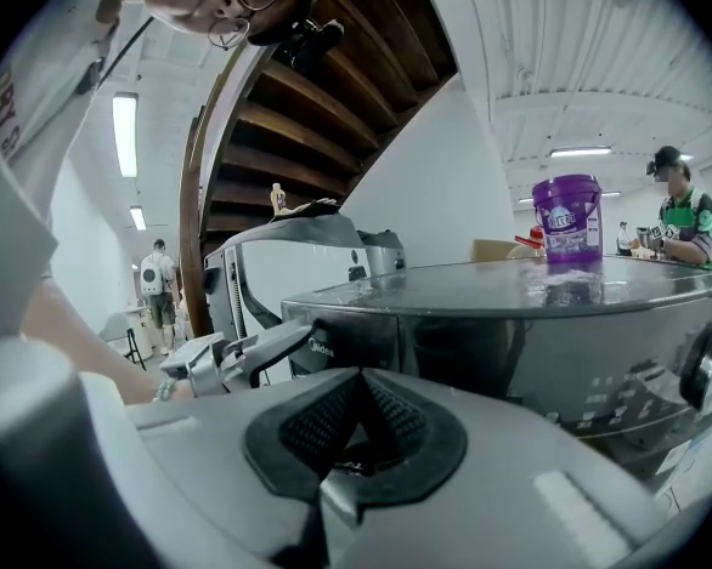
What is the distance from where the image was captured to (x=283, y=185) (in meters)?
1.35

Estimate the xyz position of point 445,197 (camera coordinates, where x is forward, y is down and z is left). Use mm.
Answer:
(1304, -708, -721)

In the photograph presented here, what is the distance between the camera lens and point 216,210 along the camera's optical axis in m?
1.19

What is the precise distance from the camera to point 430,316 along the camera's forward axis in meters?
0.13

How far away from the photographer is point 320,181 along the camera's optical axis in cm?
148.5

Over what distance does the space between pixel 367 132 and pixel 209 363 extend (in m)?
1.79

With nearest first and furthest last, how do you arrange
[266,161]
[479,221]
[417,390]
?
[417,390] → [266,161] → [479,221]

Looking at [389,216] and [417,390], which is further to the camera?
[389,216]

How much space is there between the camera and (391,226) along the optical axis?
62.51 inches

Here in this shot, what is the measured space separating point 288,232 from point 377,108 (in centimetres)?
138.9

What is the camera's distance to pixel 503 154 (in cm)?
225.3

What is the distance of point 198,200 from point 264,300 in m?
1.30

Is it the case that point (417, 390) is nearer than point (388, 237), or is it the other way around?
point (417, 390)

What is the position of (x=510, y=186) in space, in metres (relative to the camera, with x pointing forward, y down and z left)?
(3.419, -2.476, -3.909)

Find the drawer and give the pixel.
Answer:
(360,337)

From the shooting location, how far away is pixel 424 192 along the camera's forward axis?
4.521ft

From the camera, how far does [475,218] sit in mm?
1229

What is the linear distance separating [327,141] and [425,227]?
1.07m
